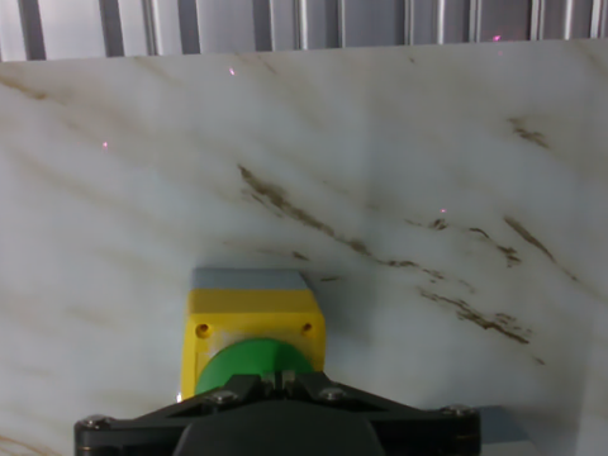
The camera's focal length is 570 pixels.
Prompt: Estimate the distance from the camera to the spot at pixel 269,39. Report lengths in cm.
Response: The camera sees the spot at pixel 269,39 at a depth of 31.6 cm.

Prompt: Give the depth of the spot at pixel 326,262 relative to the camera. Report lengths in cm.
Response: The camera is separated from the spot at pixel 326,262 by 35.5 cm.

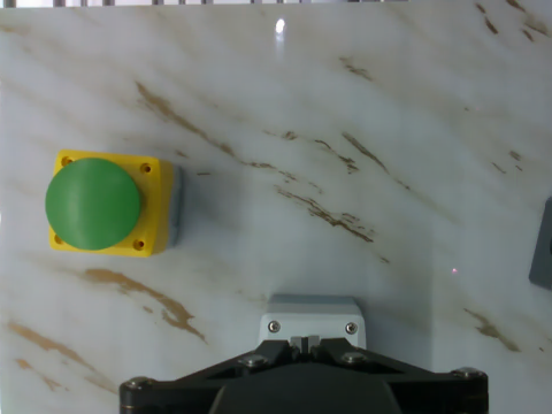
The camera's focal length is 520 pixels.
Prompt: Estimate the distance from the camera to the spot at pixel 383,81. Report lengths in cm.
Response: The camera sees the spot at pixel 383,81 at a depth of 42.0 cm.

Prompt: Give the depth of the spot at pixel 146,69 relative to the camera. Report lengths in cm.
Response: The camera is separated from the spot at pixel 146,69 by 43.1 cm.

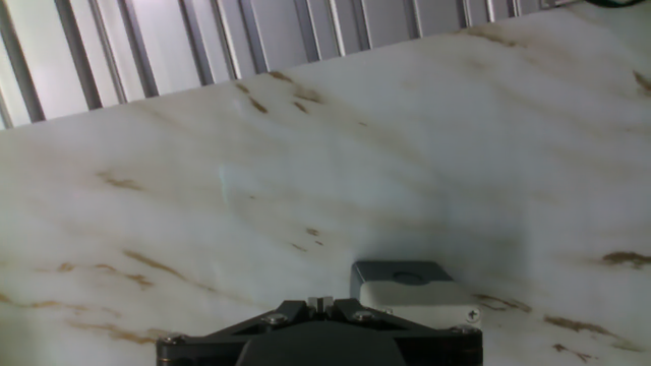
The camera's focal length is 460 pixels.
Prompt: Estimate the distance from the camera to the spot at pixel 152,57. Report lengths in cm.
Response: The camera sees the spot at pixel 152,57 at a depth of 32.7 cm.

Prompt: Give the depth of the spot at pixel 558,96 relative to the camera. Report lengths in cm.
Response: The camera is separated from the spot at pixel 558,96 by 37.3 cm.

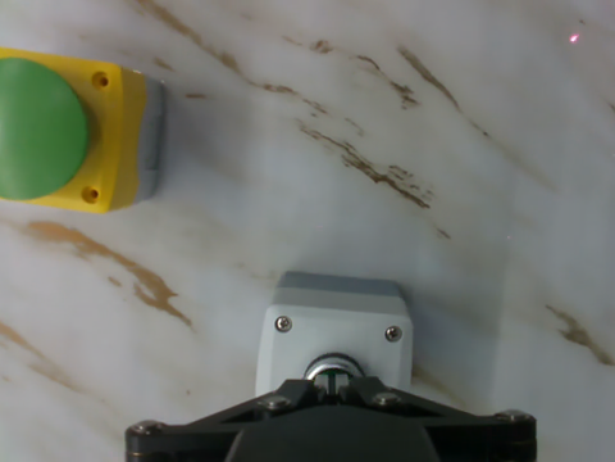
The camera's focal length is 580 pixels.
Prompt: Estimate the distance from the camera to the spot at pixel 495,39. Report lengths in cm.
Response: The camera sees the spot at pixel 495,39 at a depth of 32.1 cm.

Prompt: Give the depth of the spot at pixel 77,419 relative to the camera. Report lengths in cm.
Response: The camera is separated from the spot at pixel 77,419 by 36.5 cm.

